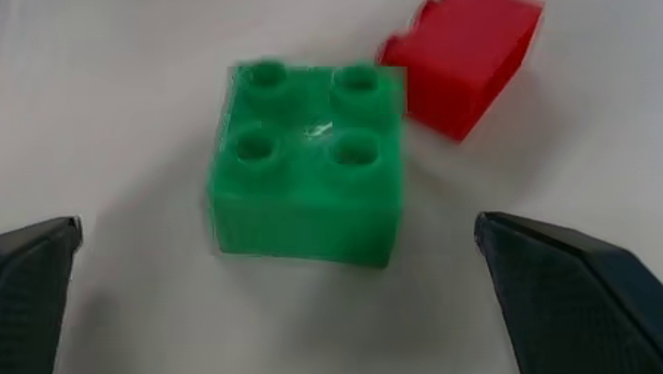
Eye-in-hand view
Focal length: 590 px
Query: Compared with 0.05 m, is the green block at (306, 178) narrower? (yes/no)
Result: yes
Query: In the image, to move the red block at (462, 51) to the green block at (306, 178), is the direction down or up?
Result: down
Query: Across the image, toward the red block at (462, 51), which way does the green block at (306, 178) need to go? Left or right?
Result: right
